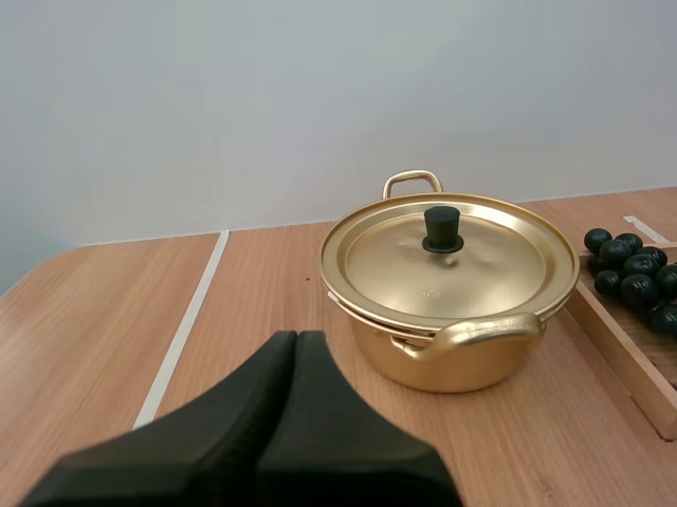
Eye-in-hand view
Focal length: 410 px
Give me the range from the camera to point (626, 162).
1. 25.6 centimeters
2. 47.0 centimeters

2

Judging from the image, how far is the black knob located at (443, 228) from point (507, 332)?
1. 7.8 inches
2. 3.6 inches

2

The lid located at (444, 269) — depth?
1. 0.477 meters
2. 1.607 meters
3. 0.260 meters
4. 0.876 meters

3

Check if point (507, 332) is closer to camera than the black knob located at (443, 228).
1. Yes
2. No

1

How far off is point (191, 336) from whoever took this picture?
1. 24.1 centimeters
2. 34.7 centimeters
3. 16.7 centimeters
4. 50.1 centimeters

2

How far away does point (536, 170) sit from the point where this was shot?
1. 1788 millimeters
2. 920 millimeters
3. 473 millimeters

3

